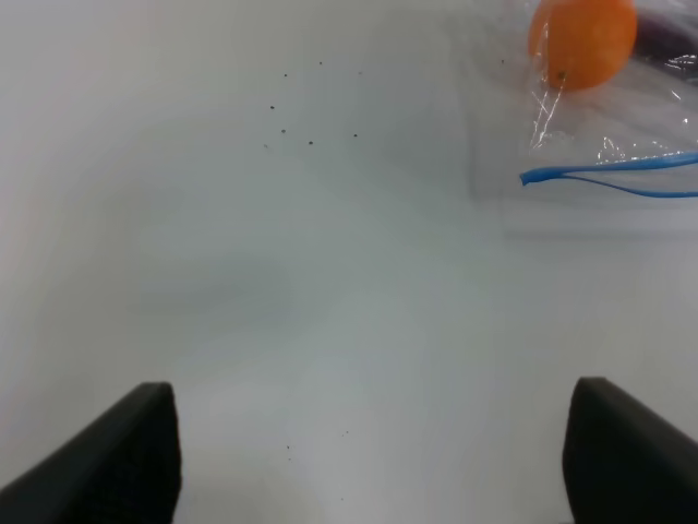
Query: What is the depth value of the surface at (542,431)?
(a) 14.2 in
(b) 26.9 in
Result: a
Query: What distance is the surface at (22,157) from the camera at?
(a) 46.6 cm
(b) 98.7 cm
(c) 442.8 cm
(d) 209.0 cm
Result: a
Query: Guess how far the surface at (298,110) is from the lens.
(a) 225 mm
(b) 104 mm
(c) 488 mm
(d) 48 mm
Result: c
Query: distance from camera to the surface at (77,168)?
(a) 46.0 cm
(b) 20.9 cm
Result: a
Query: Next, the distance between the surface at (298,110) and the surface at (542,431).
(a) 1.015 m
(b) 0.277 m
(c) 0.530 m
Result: b
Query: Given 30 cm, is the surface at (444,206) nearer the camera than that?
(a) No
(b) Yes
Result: a
